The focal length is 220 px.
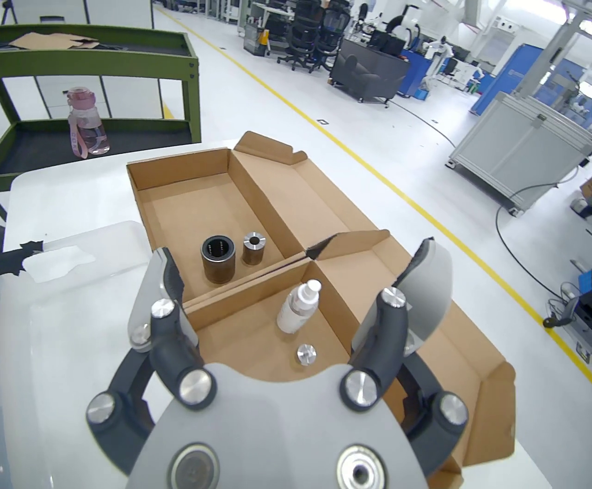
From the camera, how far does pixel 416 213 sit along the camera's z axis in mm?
1716

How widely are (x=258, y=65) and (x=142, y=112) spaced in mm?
2337

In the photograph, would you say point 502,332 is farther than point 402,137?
No

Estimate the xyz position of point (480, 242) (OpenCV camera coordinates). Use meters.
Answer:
(1.548, 0.065, 1.691)

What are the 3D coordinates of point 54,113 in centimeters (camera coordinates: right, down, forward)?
(-157.2, -81.6, 135.1)

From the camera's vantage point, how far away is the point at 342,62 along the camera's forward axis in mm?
3114

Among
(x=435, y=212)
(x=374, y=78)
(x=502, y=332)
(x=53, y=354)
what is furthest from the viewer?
(x=374, y=78)

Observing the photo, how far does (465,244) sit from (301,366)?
73.88 inches

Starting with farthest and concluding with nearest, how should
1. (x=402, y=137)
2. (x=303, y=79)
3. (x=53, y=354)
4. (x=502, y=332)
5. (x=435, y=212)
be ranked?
1. (x=303, y=79)
2. (x=402, y=137)
3. (x=435, y=212)
4. (x=502, y=332)
5. (x=53, y=354)

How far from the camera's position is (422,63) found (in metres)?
3.52

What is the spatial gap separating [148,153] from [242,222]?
316 mm

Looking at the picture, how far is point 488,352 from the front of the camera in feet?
1.25

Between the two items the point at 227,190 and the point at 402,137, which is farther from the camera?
the point at 402,137

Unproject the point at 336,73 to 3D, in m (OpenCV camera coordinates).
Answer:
(0.720, -2.460, 3.269)

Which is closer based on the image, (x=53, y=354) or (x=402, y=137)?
(x=53, y=354)

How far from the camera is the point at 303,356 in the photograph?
0.29 metres

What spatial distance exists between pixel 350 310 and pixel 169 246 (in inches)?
12.98

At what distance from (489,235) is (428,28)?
17.907ft

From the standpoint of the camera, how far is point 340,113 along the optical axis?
2704 millimetres

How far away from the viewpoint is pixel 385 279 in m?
0.44

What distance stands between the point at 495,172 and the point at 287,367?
9.835ft

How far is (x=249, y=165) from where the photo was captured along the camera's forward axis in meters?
0.50

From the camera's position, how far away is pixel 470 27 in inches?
200.02
